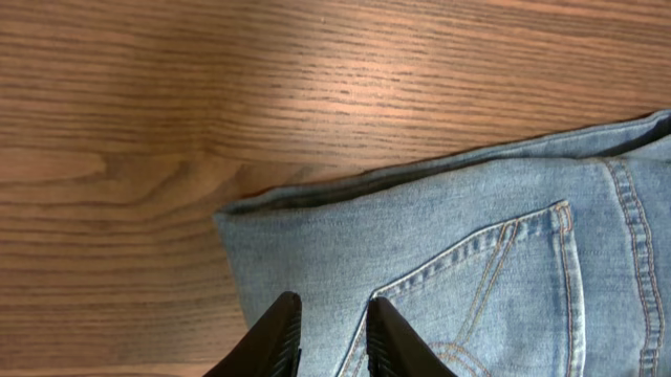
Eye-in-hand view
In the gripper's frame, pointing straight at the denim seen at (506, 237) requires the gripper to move down.
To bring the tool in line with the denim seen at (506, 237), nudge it right.
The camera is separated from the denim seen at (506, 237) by 21.1 cm.
